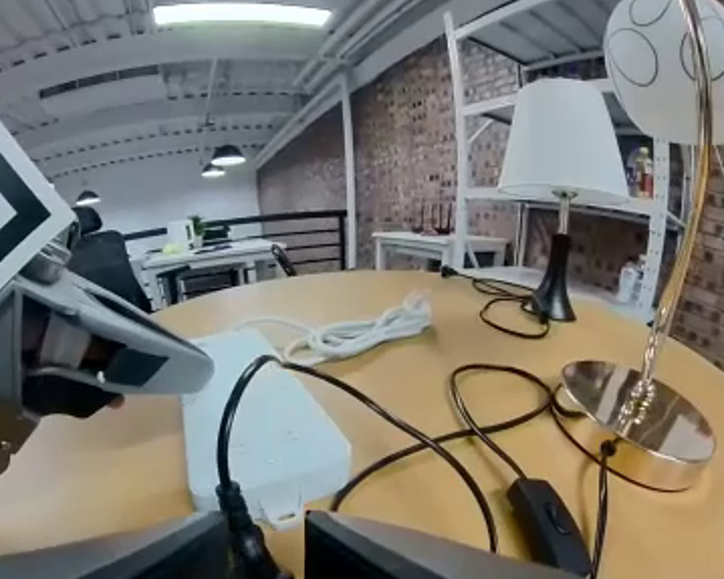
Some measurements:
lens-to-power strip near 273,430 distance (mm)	154
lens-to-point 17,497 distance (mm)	83
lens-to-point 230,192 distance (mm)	5565
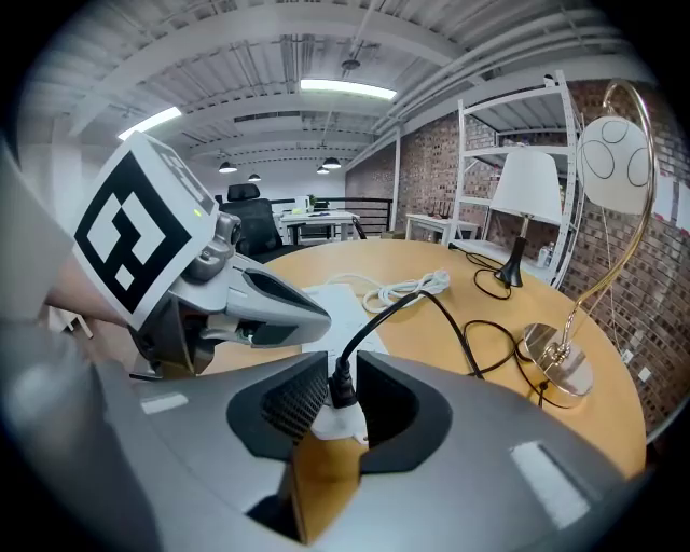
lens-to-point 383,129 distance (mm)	2912
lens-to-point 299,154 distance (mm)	4490
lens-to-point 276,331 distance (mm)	105
